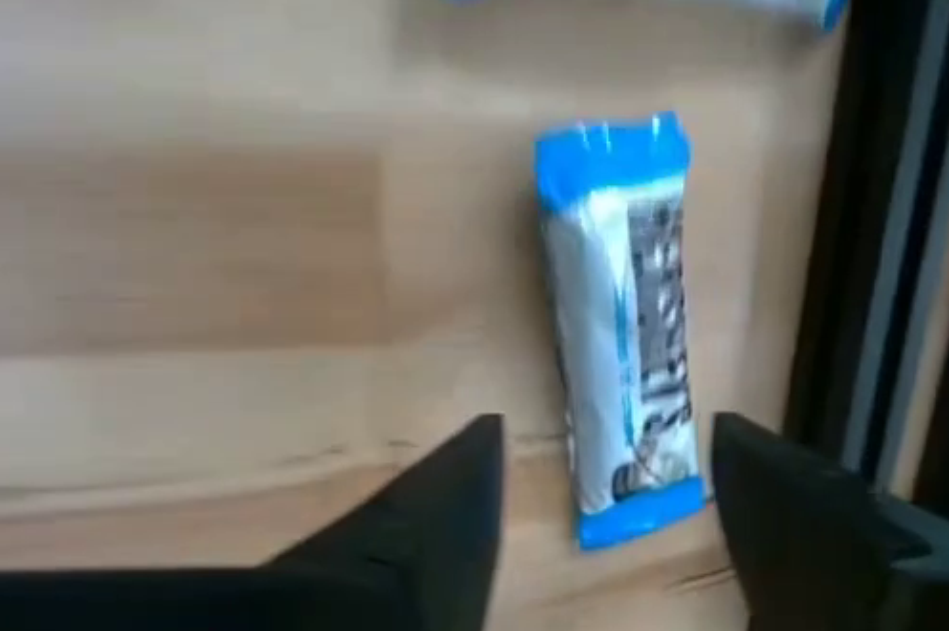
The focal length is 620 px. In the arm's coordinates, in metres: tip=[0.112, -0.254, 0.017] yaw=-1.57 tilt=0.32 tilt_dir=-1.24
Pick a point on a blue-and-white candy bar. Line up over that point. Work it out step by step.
Blue-and-white candy bar: pixel (626, 333)
Where the gripper would land: (576, 396)
Error right in the picture ≈ 0.009 m
Error up in the picture ≈ 0.014 m
Picture right, in the arm's axes = (cos(yaw), sin(yaw)) = (cos(-1.57), sin(-1.57)) = (0.001, -1.000)
Picture up, in the arm's axes = (-sin(yaw), cos(yaw)) = (1.000, 0.001)
Move = error right × picture right + error up × picture up = 0.009 × (0.001, -1.000) + 0.014 × (1.000, 0.001) = (0.014, -0.009) m
Goal = tip + move = (0.112, -0.254) + (0.014, -0.009) = (0.126, -0.263) m
Distance to move = √(0.014² + (-0.009)²) = 0.017 m
Lined up to begin with (within 0.02 m)? 0.017 < 0.02, so yes
